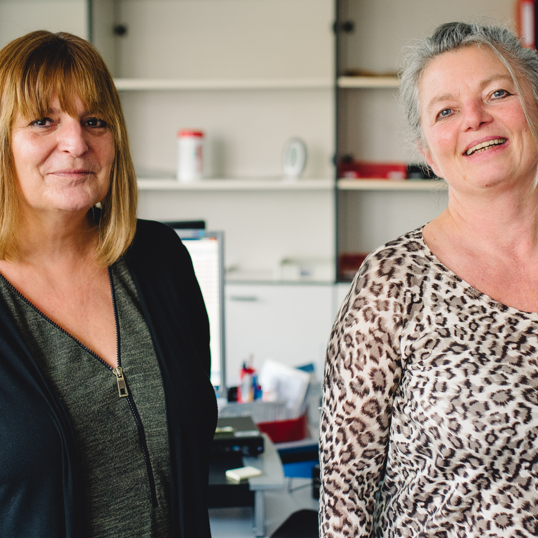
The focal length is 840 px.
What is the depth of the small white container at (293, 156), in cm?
366.2
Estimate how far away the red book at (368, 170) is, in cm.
376.6
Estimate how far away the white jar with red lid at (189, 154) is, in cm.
366.8
